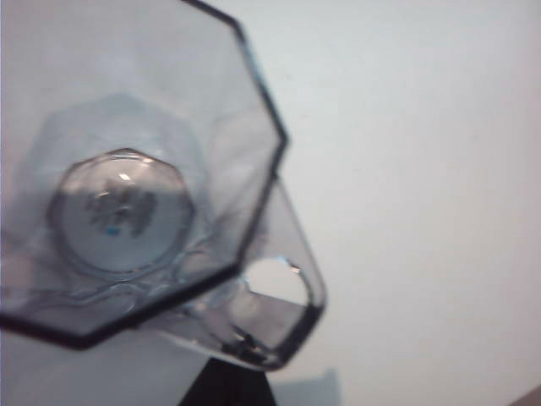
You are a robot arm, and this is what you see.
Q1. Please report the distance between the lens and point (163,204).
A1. ~17.8 centimetres

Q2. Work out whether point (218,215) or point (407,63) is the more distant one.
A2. Point (407,63)

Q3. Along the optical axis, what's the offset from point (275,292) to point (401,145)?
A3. ~3.9 centimetres

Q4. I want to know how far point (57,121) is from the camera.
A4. ~17.0 centimetres

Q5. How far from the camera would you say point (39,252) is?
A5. ~16.0 centimetres

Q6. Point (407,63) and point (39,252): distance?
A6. ~22.3 centimetres

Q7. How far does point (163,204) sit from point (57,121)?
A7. ~5.8 centimetres

